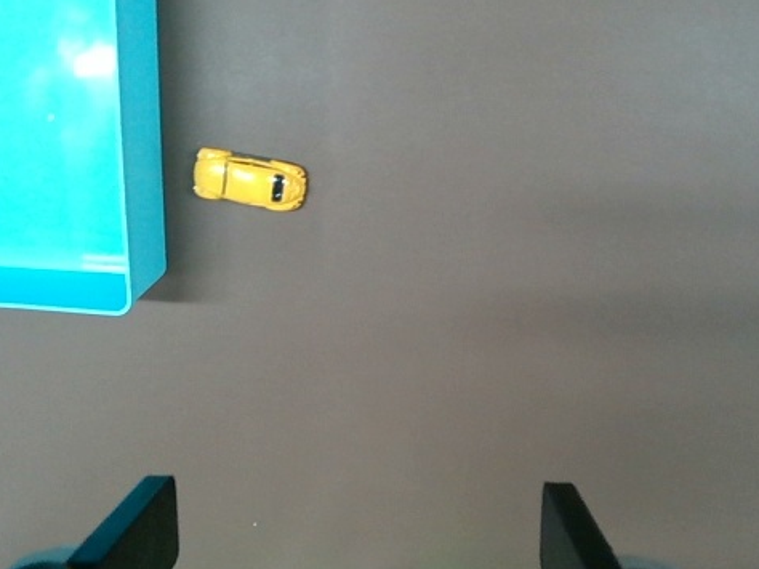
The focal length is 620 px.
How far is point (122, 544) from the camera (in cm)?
12.2
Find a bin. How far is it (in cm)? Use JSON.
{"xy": [140, 132], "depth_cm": 54.7}
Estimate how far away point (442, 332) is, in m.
0.635
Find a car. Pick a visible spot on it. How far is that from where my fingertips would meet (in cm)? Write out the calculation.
Where the fingertips would meet: at (360, 517), depth ≈ 16.4 cm
Car: at (252, 183), depth ≈ 57.4 cm
Forward = object depth - fingertip depth = 57.4 - 16.4 = 41.0 cm
Right of the fingertips ≈ -12.5 cm
Down from the fingertips ≈ -15.4 cm
Total distance = √(forward² + right² + down²) = √(41.0² + (-12.5)² + (-15.4)²) = 45.5 cm
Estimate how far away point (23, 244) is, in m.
0.629
